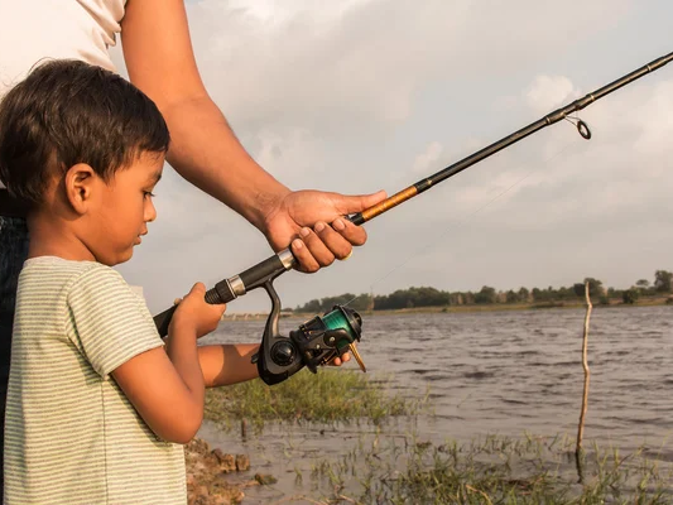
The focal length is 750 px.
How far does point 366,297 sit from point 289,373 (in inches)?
35.4

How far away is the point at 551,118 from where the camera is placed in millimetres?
3127

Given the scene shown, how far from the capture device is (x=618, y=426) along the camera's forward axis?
34.7ft

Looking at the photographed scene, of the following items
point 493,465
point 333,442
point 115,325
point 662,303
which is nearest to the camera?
point 115,325

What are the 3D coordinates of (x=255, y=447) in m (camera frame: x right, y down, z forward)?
(-0.92, 2.22, 8.55)

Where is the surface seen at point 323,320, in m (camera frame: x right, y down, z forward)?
(-0.04, 0.21, 2.38)

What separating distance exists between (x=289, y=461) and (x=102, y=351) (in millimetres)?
6427

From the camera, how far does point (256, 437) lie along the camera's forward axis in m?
9.18

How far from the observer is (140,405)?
1.67 m

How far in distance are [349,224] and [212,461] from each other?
5.54m

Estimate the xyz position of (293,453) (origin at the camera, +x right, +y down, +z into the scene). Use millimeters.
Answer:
(-460, 2159, 8041)

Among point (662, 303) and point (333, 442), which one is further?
point (662, 303)

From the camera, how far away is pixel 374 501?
20.5 ft

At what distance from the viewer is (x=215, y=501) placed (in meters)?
5.98

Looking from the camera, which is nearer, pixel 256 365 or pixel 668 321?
pixel 256 365

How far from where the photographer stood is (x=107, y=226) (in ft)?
6.03

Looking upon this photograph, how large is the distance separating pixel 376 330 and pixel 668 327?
17.6 meters

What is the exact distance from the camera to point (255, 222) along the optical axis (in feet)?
8.31

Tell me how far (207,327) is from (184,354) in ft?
0.84

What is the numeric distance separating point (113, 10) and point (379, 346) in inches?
1045

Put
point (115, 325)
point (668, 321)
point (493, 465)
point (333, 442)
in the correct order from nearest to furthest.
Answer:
point (115, 325) → point (493, 465) → point (333, 442) → point (668, 321)

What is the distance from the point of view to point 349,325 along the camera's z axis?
2336 mm

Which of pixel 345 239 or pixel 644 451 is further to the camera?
pixel 644 451
